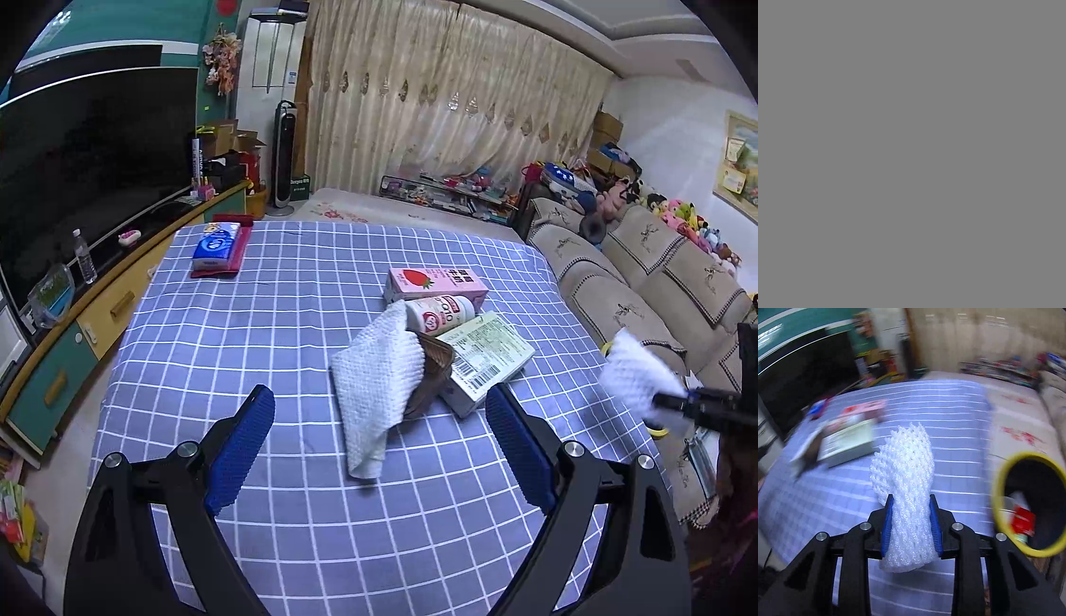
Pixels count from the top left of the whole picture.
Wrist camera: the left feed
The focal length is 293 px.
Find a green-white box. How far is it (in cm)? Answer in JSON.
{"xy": [489, 356], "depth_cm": 26.0}
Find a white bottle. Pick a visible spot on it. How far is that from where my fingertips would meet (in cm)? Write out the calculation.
Where the fingertips would meet: at (376, 388), depth ~ 13.1 cm
White bottle: at (438, 313), depth ~ 27.6 cm
Ahead = object depth - fingertip depth = 27.6 - 13.1 = 14.5 cm
Right of the fingertips ~ 6.0 cm
Down from the fingertips ~ -3.4 cm
Total distance = sqrt(ahead**2 + right**2 + down**2) = sqrt(14.5**2 + 6.0**2 + (-3.4)**2) = 16.1 cm
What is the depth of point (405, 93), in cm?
212.5
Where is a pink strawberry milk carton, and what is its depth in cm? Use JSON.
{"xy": [433, 282], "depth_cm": 33.0}
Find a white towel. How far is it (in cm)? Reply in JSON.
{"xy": [379, 374], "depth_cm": 21.0}
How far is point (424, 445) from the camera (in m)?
0.213
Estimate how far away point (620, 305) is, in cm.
103.9
